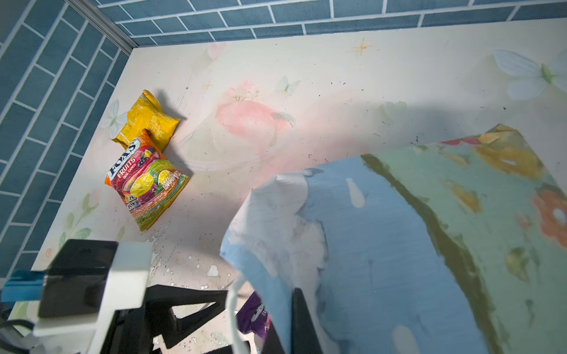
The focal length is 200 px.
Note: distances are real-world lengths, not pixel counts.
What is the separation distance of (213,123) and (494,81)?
1.572 feet

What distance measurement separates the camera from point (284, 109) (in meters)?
0.38

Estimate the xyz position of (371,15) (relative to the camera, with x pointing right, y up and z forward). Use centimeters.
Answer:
(15.5, 29.6, 37.2)

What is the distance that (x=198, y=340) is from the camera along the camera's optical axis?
30.7 centimetres

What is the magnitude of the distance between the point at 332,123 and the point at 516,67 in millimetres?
267

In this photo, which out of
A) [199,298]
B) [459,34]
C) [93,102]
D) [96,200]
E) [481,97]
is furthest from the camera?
[93,102]

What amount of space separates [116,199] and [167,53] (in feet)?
1.22

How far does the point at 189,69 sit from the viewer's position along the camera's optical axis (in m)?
0.49

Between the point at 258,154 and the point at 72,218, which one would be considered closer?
the point at 258,154

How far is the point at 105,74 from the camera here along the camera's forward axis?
1.879ft

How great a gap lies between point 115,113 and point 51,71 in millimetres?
148

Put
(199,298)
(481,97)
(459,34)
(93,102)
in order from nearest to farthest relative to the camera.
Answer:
(199,298) < (481,97) < (459,34) < (93,102)

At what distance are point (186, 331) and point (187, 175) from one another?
0.879ft

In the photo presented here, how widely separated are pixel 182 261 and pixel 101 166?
34.3 centimetres

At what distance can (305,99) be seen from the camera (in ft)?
1.23

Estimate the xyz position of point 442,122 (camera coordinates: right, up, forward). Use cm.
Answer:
(23.0, 8.7, 29.8)

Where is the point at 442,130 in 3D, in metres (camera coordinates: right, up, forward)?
(0.229, 0.075, 0.295)

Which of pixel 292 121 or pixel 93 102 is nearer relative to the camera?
pixel 292 121

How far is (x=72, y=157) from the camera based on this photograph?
1.763 ft

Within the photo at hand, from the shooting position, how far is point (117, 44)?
0.58m

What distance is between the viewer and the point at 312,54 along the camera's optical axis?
1.306 ft

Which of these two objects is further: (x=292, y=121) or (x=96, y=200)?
(x=96, y=200)

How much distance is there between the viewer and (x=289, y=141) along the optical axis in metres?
0.36
